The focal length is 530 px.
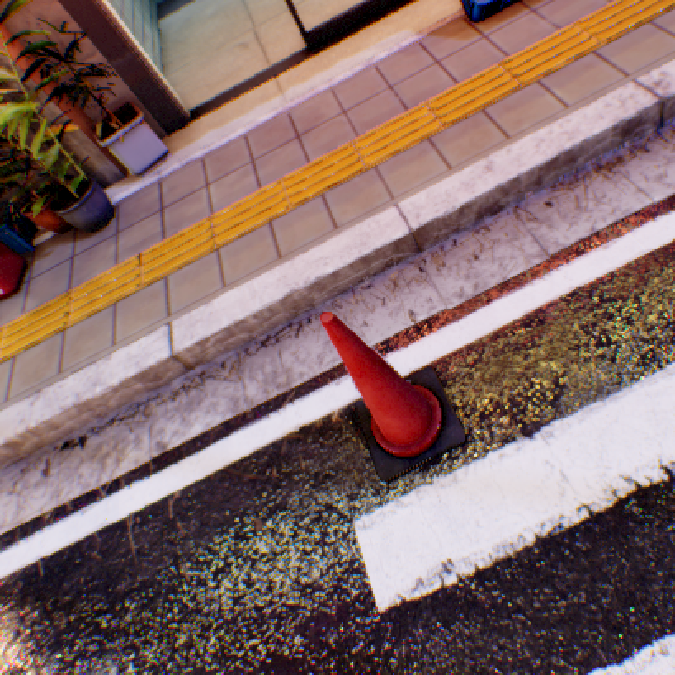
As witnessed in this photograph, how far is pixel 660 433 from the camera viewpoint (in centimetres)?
185

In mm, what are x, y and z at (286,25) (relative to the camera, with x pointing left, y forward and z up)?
(437, 4446, 2731)

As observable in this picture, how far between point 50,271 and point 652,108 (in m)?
3.80

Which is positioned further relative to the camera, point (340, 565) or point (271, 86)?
point (271, 86)

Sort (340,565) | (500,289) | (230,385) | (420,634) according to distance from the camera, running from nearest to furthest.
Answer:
(420,634)
(340,565)
(500,289)
(230,385)

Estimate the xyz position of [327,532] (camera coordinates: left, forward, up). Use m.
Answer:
(0.03, 2.22, -0.77)

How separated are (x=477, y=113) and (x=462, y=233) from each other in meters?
0.76

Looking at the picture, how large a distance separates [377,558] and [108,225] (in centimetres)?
293

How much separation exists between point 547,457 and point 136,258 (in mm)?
2672

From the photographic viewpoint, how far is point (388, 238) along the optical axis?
262 cm

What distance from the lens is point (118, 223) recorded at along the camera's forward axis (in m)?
3.75

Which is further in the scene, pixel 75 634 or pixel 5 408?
pixel 5 408

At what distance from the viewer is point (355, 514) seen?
2.21 m

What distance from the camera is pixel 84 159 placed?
12.7ft

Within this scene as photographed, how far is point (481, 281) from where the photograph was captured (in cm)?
250

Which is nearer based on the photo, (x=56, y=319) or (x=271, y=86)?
(x=56, y=319)

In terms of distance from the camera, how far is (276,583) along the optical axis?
7.24 feet

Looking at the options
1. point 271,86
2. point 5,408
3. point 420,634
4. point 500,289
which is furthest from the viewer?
point 271,86

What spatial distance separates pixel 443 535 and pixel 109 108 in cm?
369

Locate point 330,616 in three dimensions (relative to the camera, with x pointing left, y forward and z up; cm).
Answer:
(1, 205, -101)

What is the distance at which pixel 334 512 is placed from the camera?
2249mm

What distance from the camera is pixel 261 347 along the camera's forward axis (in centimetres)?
286

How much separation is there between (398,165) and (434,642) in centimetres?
224
